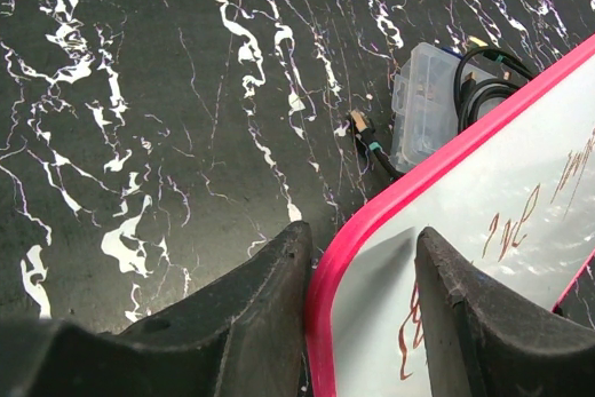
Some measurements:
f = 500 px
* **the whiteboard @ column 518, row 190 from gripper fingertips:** 9.2 centimeters
